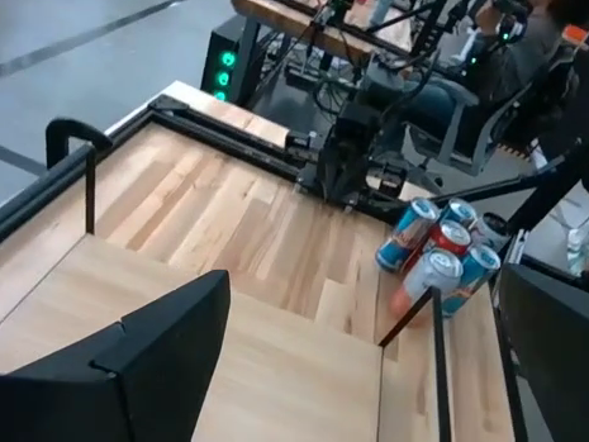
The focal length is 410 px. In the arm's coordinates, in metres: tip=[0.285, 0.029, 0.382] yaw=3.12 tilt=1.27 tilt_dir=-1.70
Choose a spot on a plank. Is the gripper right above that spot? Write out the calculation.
Plank: at (280, 366)
Going straight down, the gripper lands: below the picture
Gap right in the picture ≈ 0.062 m
Gap up in the picture ≈ 0.194 m
Picture right, in the arm's axes = (cos(yaw), sin(yaw)) = (cos(3.12), sin(3.12)) = (-1.000, 0.022)
Picture up, in the arm's axes = (-sin(yaw), cos(yaw)) = (-0.022, -1.000)
Move = gap right × picture right + gap up × picture up = 0.062 × (-1.000, 0.022) + 0.194 × (-0.022, -1.000) = (-0.066, -0.193) m
Goal = tip + move = (0.285, 0.029) + (-0.066, -0.193) = (0.219, -0.164) m
Distance to move = √((-0.066)² + (-0.193)²) = 0.204 m
Lined up (within 0.02 m)? 0.204 ≥ 0.02, so no
